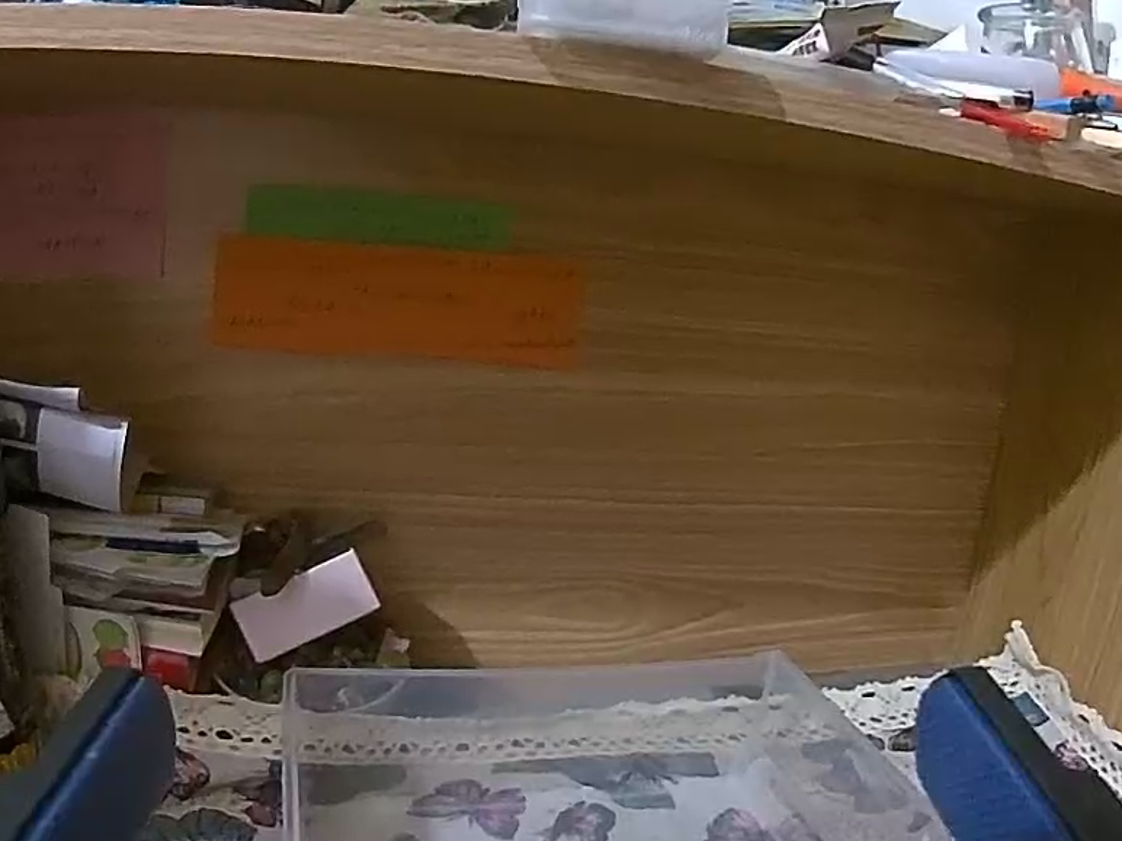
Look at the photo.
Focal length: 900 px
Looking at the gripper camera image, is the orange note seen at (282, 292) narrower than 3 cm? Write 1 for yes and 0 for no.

0

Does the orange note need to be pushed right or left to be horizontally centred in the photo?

Right

